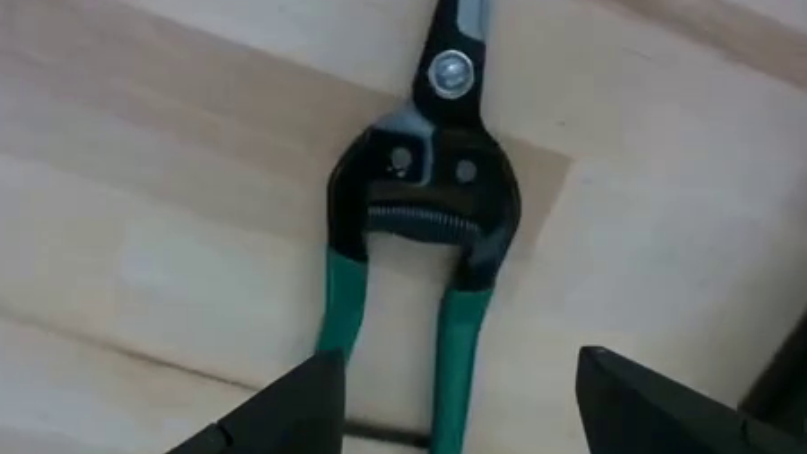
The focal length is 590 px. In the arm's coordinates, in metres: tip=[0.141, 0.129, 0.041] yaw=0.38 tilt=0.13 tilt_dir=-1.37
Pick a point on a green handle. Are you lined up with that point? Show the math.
Green handle: at (463, 305)
Going straight down, the gripper lands at: (464, 267)
Offset right in the picture ≈ 0.001 m
Offset up in the picture ≈ -0.012 m
Picture right, in the arm's axes = (cos(yaw), sin(yaw)) = (cos(0.38), sin(0.38)) = (0.929, 0.371)
Picture up, in the arm's axes = (-sin(yaw), cos(yaw)) = (-0.371, 0.929)
Move = offset right · picture right + offset up · picture up = 0.001 · (0.929, 0.371) + (-0.012) · (-0.371, 0.929) = (0.005, -0.011) m
Goal = tip + move = (0.141, 0.129) + (0.005, -0.011) = (0.146, 0.118) m
Distance to move = √(0.005² + (-0.011)²) = 0.012 m
Lined up (within 0.02 m)? 0.012 < 0.02, so yes
